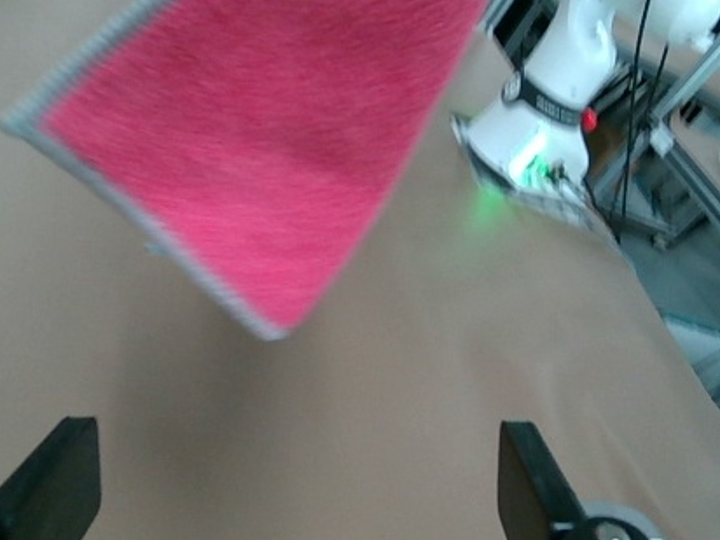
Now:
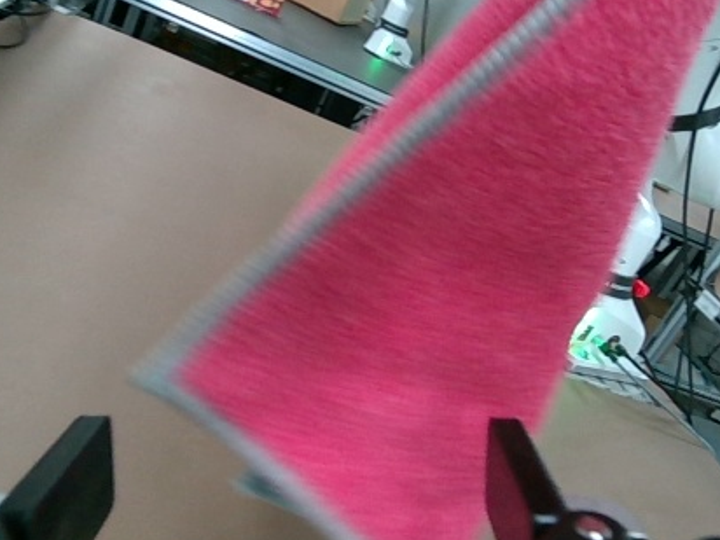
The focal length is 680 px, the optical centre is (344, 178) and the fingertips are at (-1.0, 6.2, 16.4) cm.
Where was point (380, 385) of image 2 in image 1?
[236, 148]
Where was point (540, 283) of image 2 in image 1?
[385, 65]
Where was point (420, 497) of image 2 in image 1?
[272, 248]
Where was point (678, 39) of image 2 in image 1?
out of view
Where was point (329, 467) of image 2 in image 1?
[188, 216]
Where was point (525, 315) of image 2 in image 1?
[370, 94]
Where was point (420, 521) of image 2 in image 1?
[271, 268]
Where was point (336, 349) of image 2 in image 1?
[194, 111]
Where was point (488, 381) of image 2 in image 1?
[335, 152]
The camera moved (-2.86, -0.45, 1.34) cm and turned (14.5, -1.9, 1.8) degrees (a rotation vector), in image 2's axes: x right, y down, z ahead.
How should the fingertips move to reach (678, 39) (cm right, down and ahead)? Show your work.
Match in image 1: out of view, so can't triangulate
Depth: about 15.2 cm
Right of the camera = (x - centre x) * depth / focal length = (678 - 344) * 15.2 / 680 = 7.5 cm
Down from the camera = (y - centre y) * depth / focal length = (39 - 178) * 15.2 / 680 = -3.1 cm
From the fingertips = (right, down, depth) - fingertips = (7.5, -3.1, 15.2) - (-1.0, 6.2, 16.4) = (8.5, -9.3, -1.2) cm
Between the fingers? no
